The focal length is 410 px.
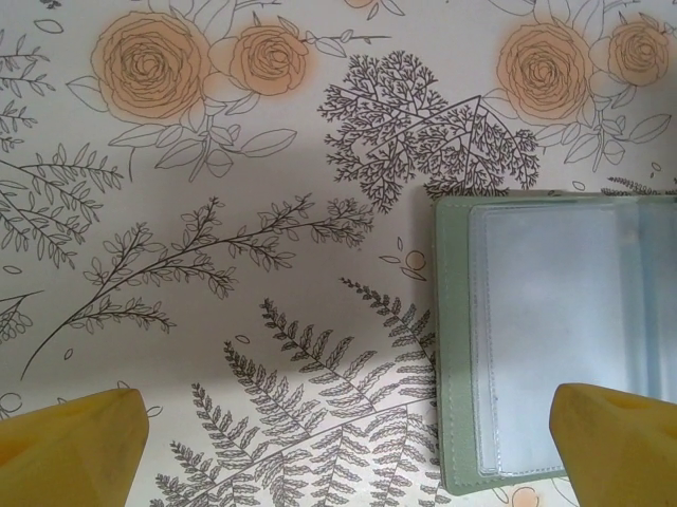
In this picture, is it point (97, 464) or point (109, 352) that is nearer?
point (97, 464)

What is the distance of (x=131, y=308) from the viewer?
0.462 ft

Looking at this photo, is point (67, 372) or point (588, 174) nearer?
point (67, 372)

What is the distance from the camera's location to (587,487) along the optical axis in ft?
0.281

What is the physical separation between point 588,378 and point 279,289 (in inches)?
4.81

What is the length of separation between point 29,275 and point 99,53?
80 millimetres

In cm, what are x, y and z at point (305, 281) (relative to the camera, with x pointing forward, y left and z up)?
(14.8, 1.3, -1.0)

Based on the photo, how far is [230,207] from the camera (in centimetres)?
14.5

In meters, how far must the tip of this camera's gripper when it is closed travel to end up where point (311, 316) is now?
0.057

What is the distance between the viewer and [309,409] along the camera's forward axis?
0.146 meters

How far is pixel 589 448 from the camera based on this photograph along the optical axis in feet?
0.279

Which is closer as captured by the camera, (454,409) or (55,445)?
(55,445)

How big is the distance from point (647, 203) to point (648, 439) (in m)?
0.123

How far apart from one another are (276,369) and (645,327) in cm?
14.3

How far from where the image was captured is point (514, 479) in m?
0.147

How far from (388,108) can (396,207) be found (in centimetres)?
3.7

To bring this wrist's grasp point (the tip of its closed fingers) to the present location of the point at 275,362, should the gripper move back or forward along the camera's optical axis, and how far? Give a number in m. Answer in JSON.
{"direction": "forward", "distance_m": 0.052}

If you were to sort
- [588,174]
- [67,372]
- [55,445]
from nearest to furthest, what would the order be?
[55,445], [67,372], [588,174]

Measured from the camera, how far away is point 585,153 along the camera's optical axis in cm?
16.1

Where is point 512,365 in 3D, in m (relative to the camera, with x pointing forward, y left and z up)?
(0.153, -0.064, -0.042)

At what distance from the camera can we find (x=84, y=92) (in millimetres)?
141

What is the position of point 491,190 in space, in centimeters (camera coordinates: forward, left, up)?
(15.6, -5.7, 2.4)

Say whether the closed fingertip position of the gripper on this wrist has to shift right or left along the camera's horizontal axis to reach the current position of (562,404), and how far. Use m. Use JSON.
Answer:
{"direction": "right", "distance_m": 0.049}

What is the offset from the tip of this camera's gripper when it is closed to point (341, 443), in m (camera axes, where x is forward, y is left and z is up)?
(0.054, 0.002, -0.034)

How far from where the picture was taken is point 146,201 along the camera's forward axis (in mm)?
142

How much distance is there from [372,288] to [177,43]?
0.112 meters

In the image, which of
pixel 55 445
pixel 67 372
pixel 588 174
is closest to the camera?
pixel 55 445
